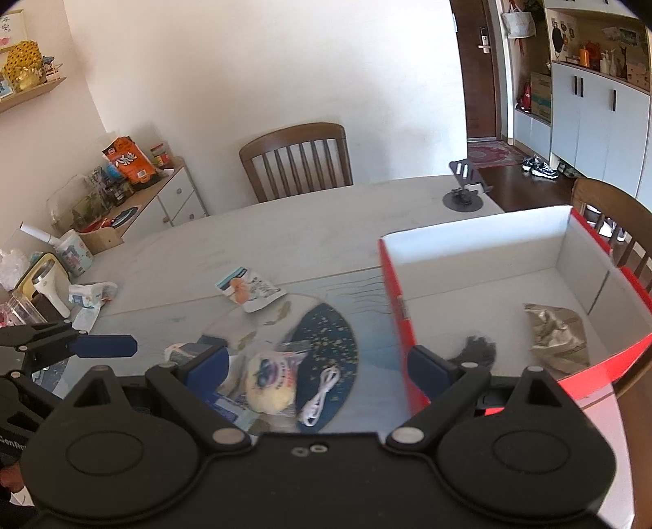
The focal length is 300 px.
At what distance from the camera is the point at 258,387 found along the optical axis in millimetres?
303

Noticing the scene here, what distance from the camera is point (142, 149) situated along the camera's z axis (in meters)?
1.169

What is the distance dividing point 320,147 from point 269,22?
59.1 cm

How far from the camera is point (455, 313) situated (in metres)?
0.352

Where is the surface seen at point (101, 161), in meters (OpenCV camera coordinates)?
(-0.999, -0.536, 1.051)

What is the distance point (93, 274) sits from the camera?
2.309ft

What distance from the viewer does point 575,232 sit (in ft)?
0.952

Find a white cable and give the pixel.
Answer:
(321, 396)

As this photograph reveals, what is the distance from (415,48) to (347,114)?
1.376ft

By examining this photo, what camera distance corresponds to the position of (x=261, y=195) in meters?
1.302

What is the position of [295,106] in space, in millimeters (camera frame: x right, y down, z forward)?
(-98, -708, 1100)

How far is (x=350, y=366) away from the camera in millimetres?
342

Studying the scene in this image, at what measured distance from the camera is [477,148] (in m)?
2.421

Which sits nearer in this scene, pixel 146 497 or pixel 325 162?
pixel 146 497

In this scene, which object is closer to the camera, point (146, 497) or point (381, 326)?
point (146, 497)

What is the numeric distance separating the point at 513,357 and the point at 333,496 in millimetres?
331

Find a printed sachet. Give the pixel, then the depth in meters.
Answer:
(248,288), 0.465 meters

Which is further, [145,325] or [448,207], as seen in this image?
[448,207]

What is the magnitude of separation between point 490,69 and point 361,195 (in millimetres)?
2813
